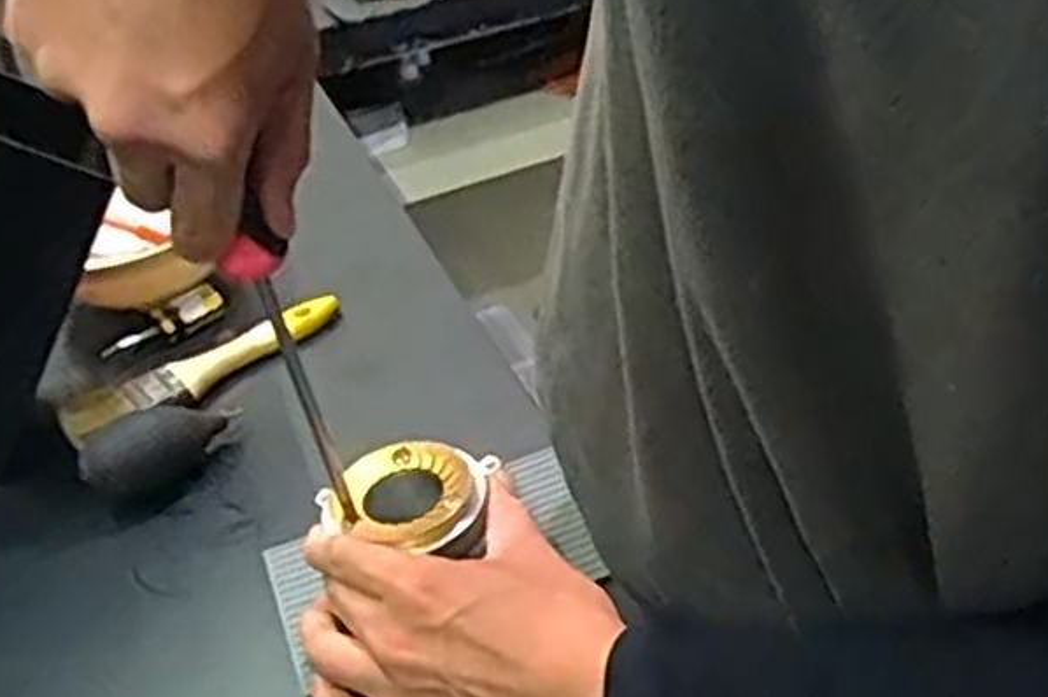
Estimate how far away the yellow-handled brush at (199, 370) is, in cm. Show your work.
Edge pixels: (65, 432), (341, 313)
Actual size parallel to the image plane ~ 17.9 cm
Apparent size = sqrt((341 - 65)**2 + (432 - 313)**2) = 301 px
Focal length ~ 1120 px
Depth = focal length * actual size / apparent size = 1120 * 17.9 / 301 = 66.6 cm
